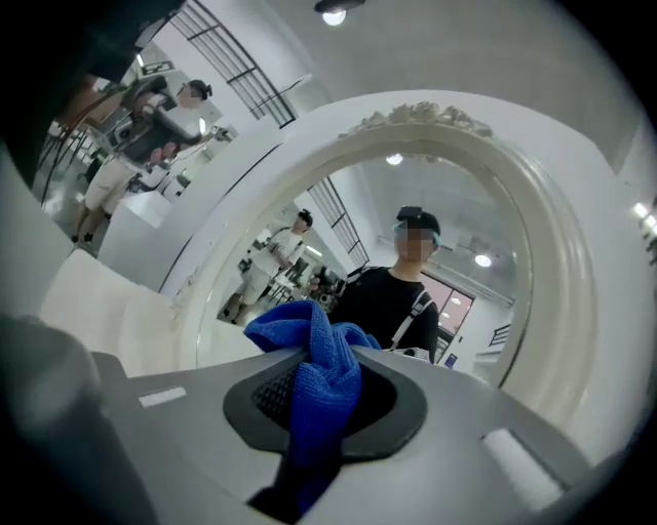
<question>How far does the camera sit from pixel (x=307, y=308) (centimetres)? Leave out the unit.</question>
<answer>11.5</answer>
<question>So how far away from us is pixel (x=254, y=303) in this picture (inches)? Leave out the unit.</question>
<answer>70.8</answer>
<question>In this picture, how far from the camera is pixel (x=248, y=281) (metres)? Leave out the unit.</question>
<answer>1.709</answer>
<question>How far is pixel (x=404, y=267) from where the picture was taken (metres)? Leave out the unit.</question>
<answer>0.623</answer>
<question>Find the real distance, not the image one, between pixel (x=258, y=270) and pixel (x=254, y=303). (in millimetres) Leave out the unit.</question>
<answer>441</answer>
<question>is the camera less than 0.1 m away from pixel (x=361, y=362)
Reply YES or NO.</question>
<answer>YES</answer>
